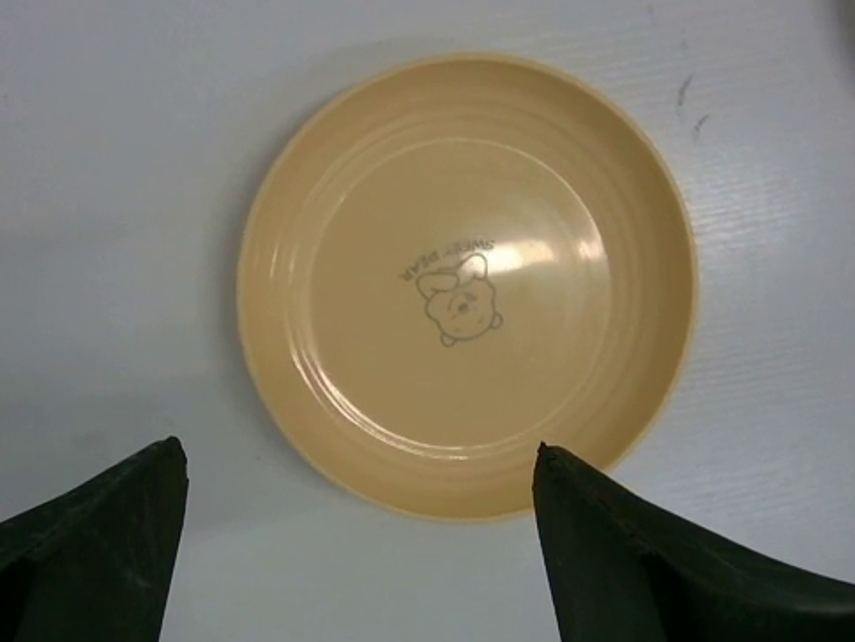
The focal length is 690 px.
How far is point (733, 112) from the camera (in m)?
0.32
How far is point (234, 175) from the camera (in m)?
0.30
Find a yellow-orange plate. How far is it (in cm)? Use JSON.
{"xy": [465, 290], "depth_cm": 31.3}
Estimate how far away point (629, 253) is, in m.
0.31
